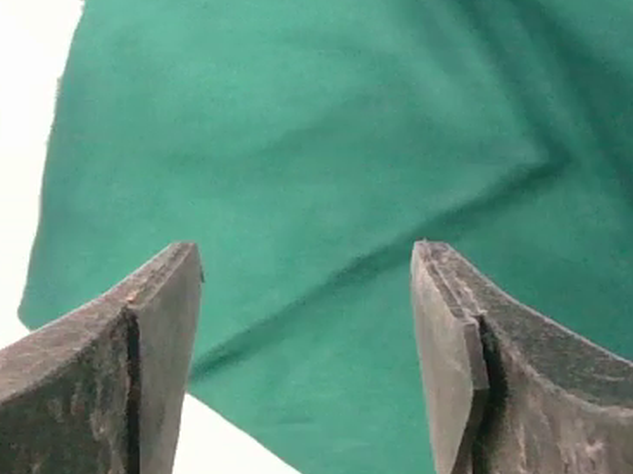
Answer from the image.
fingertip advance needed to reach the green fabric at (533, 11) = 0.112 m
the green fabric L/R of the jaws = right
